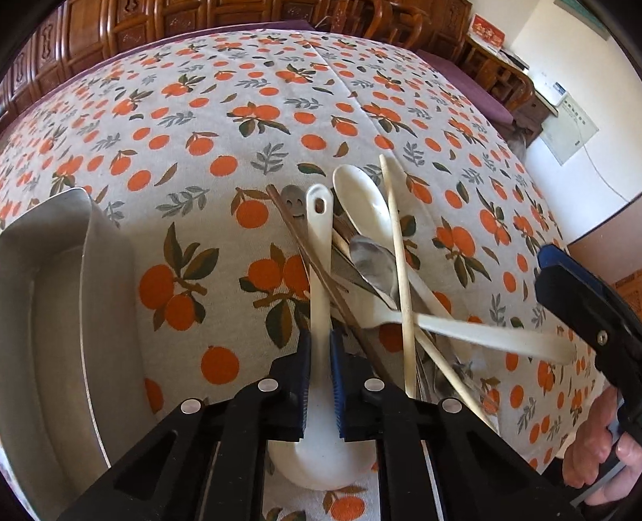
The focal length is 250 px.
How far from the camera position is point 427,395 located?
128 millimetres

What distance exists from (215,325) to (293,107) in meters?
0.20

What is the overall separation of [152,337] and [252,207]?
0.10 metres

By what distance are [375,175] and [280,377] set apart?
16.5cm

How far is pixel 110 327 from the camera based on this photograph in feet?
0.26

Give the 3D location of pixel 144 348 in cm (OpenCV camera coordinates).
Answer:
(-9.8, 4.7, 10.7)

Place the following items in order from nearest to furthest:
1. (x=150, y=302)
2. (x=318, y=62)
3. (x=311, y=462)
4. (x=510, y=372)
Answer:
(x=311, y=462) → (x=150, y=302) → (x=510, y=372) → (x=318, y=62)

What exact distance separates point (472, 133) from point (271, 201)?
1.037 ft

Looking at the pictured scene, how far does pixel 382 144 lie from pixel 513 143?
5.086 ft

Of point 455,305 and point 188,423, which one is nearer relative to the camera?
point 188,423

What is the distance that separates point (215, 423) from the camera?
0.203 ft

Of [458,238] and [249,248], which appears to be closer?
[249,248]

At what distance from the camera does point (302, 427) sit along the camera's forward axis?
0.06m

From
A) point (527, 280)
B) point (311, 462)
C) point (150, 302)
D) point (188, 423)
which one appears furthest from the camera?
point (527, 280)

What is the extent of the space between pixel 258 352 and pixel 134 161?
0.600 feet

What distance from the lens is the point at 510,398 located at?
136 millimetres

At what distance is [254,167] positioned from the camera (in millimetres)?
169

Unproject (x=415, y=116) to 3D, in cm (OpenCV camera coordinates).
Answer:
(11.5, -17.7, 25.4)

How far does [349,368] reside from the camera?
89 millimetres

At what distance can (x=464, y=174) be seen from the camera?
8.87 inches

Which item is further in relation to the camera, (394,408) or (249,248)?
(249,248)

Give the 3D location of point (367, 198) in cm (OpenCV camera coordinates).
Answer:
(3.1, -4.2, 16.1)

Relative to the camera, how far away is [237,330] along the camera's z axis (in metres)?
0.12
